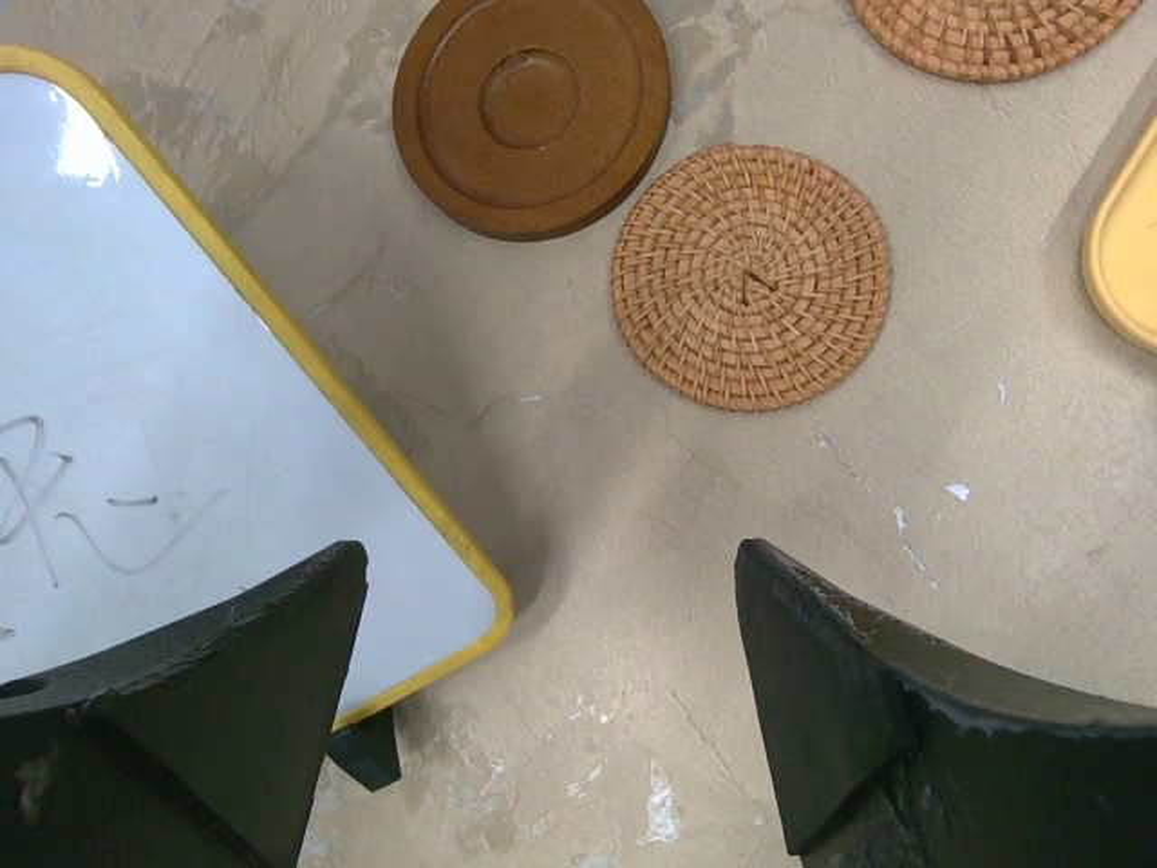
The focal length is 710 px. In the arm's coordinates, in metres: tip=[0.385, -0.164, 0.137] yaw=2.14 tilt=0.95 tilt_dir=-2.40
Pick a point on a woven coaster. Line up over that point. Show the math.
Woven coaster: pixel (752, 266)
Where the gripper would land: (634, 538)
Offset right in the picture ≈ 0.045 m
Offset up in the picture ≈ 0.098 m
Picture right, in the arm's axes = (cos(yaw), sin(yaw)) = (cos(2.14), sin(2.14)) = (-0.539, 0.842)
Picture up, in the arm's axes = (-sin(yaw), cos(yaw)) = (-0.842, -0.539)
Move = offset right * picture right + offset up * picture up = 0.045 * (-0.539, 0.842) + 0.098 * (-0.842, -0.539) = (-0.107, -0.015) m
Goal = tip + move = (0.385, -0.164) + (-0.107, -0.015) = (0.278, -0.179) m
Distance to move = sqrt((-0.107)^2 + (-0.015)^2) = 0.108 m
Already lined up (within 0.02 m)? 0.108 >= 0.02, so no
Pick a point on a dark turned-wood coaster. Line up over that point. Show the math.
Dark turned-wood coaster: pixel (532, 103)
Where the gripper would land: (634, 538)
Offset right in the picture ≈ -0.038 m
Offset up in the picture ≈ 0.168 m
Picture right, in the arm's axes = (cos(yaw), sin(yaw)) = (cos(2.14), sin(2.14)) = (-0.539, 0.842)
Picture up, in the arm's axes = (-sin(yaw), cos(yaw)) = (-0.842, -0.539)
Move = offset right * picture right + offset up * picture up = -0.038 * (-0.539, 0.842) + 0.168 * (-0.842, -0.539) = (-0.121, -0.123) m
Goal = tip + move = (0.385, -0.164) + (-0.121, -0.123) = (0.264, -0.287) m
Distance to move = sqrt((-0.121)^2 + (-0.123)^2) = 0.173 m
Already lined up (within 0.02 m)? 0.173 >= 0.02, so no
